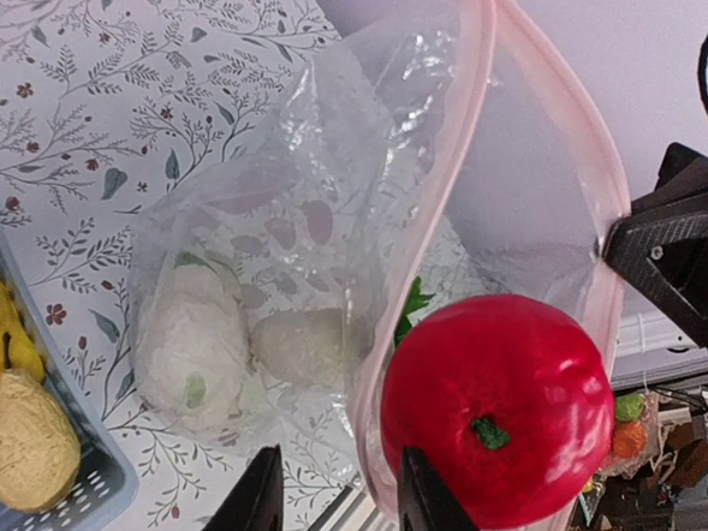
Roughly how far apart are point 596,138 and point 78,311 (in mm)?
323

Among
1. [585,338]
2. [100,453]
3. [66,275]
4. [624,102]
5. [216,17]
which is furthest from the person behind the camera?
[624,102]

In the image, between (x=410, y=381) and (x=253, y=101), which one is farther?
(x=253, y=101)

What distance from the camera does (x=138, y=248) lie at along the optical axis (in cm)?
30.3

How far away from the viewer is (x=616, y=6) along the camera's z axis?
408mm

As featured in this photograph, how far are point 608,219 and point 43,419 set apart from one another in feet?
0.903

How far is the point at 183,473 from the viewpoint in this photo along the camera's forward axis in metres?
0.272

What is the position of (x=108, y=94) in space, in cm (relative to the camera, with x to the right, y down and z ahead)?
(-22.8, -15.9, 31.2)

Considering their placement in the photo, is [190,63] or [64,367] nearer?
[64,367]

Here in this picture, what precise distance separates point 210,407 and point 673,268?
0.823 ft

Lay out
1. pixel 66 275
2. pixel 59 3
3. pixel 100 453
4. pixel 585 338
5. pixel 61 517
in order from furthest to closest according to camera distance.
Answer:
pixel 59 3
pixel 66 275
pixel 100 453
pixel 61 517
pixel 585 338

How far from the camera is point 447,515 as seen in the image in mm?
64

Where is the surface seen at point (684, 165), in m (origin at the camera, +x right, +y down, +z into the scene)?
(0.151, -0.044, 0.142)

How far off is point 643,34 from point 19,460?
760 mm

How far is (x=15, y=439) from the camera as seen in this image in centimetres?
15.2

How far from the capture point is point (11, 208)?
0.765 ft

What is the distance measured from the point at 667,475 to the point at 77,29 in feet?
16.786

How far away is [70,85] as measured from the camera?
28.5 centimetres

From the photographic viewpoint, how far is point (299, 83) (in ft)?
1.575

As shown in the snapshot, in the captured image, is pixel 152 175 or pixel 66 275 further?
pixel 152 175

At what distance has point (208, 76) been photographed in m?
0.398

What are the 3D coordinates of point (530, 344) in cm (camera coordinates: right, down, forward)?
(4.4, 2.0, 9.5)

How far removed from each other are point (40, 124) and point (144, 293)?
0.576 ft
